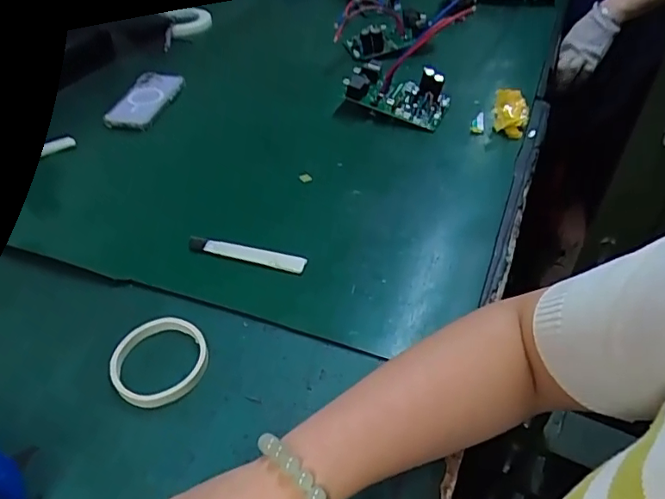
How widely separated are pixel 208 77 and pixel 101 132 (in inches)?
11.11

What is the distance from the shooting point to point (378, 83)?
83.1 cm

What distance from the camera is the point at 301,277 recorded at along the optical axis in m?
0.576

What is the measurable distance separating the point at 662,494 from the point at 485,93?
0.697 meters

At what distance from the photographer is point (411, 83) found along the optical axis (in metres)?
0.827

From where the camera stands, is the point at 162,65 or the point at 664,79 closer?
the point at 664,79

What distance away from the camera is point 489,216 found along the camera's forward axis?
64.3 centimetres

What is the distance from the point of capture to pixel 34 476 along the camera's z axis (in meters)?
0.430

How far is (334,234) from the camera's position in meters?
0.609

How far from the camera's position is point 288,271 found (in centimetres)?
58.4

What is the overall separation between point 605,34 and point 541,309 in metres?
0.799

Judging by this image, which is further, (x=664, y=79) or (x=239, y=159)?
(x=239, y=159)

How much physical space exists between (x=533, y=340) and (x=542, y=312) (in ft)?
0.062

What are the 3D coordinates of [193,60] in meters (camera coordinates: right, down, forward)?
(-0.268, -0.364, 1.030)

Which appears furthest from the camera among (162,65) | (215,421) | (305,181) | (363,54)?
(162,65)

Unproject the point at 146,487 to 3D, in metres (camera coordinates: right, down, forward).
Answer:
(-0.149, 0.191, 0.429)

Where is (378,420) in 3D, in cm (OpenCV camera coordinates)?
(2.9, 10.7, 33.6)

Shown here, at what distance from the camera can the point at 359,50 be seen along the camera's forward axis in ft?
3.199

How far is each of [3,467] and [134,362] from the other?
5.50 inches

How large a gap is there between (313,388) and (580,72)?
0.817 meters

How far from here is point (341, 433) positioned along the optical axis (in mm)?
330

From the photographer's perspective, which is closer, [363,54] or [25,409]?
[25,409]

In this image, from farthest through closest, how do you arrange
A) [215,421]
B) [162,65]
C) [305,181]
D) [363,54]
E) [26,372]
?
[162,65] → [363,54] → [305,181] → [26,372] → [215,421]
